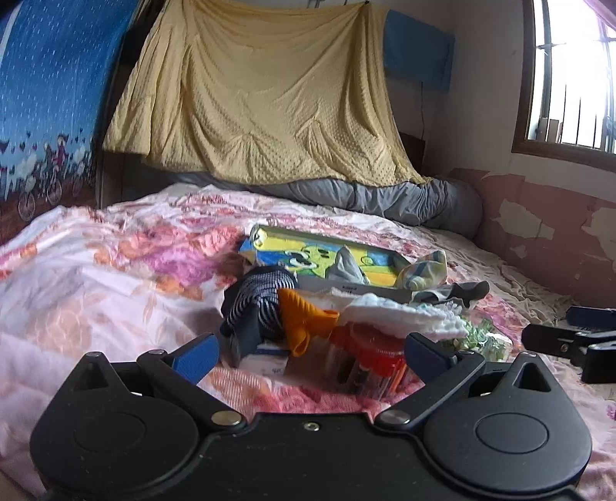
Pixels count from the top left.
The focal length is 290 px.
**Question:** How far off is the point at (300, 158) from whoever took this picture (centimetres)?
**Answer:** 123.4 cm

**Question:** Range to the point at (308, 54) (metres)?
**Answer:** 1.481 m

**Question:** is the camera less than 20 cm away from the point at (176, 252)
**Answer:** Nope

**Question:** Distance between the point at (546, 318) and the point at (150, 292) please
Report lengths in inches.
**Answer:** 32.6 in

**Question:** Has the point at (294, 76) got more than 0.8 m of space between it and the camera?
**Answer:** Yep

